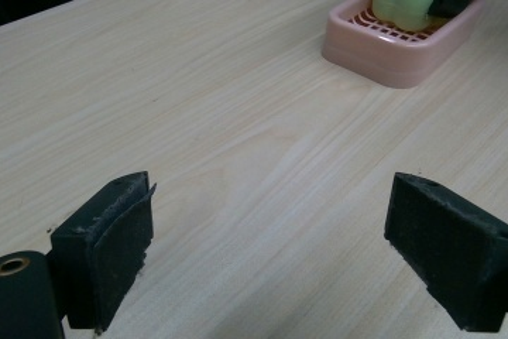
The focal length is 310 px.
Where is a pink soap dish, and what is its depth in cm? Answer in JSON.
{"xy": [395, 55], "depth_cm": 21.7}
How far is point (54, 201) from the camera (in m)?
0.191
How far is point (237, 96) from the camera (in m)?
0.238
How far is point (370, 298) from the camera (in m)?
0.143
